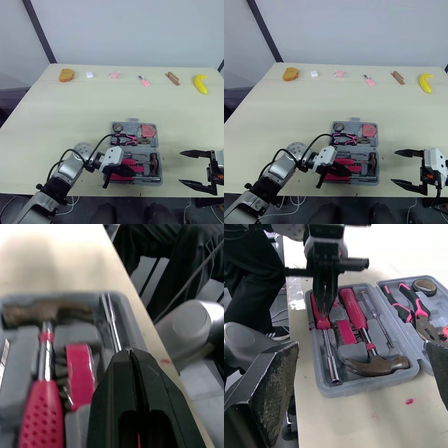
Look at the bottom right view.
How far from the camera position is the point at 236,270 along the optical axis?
86.5 cm

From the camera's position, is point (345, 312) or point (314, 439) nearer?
point (314, 439)

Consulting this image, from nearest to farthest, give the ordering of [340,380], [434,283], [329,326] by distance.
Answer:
[340,380], [329,326], [434,283]

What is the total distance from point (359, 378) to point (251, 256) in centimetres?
80.0

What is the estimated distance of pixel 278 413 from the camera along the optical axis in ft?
0.241

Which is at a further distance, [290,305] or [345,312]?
[290,305]

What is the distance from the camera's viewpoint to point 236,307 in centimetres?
82.0

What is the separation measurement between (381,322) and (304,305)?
141 millimetres

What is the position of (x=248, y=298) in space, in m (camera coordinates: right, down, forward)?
(-0.384, -0.167, 0.822)

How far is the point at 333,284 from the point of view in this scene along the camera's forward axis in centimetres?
24.6

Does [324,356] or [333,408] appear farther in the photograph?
[324,356]

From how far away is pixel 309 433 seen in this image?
0.184m

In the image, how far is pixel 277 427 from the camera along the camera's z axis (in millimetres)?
71

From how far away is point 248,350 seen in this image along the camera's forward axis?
0.373 metres

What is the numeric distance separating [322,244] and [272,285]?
0.682 m

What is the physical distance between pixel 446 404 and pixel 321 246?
0.721 feet

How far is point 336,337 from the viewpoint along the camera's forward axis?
0.255m

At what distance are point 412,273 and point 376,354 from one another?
25.2cm

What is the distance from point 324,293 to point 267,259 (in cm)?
69.7

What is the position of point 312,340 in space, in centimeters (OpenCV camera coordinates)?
(-3.1, 0.6, 25.0)

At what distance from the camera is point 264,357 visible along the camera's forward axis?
0.074m

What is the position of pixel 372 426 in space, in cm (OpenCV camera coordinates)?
(3.7, 9.2, 18.4)

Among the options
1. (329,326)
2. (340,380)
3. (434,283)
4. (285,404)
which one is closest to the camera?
(285,404)
